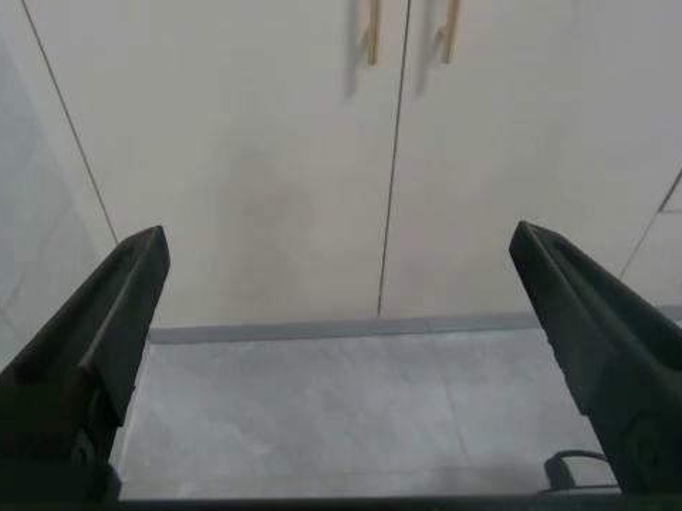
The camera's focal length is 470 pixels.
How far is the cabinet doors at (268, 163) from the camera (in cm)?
60.8
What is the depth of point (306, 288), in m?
0.76
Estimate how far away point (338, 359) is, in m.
0.88
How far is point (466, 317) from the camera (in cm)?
89.7
